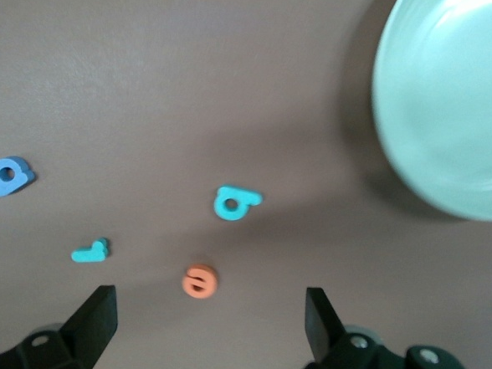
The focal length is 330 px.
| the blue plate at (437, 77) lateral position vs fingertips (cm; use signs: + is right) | +15.3 |
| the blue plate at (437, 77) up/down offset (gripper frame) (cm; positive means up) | +12.2 |
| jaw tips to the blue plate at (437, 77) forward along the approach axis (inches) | 2.9 |
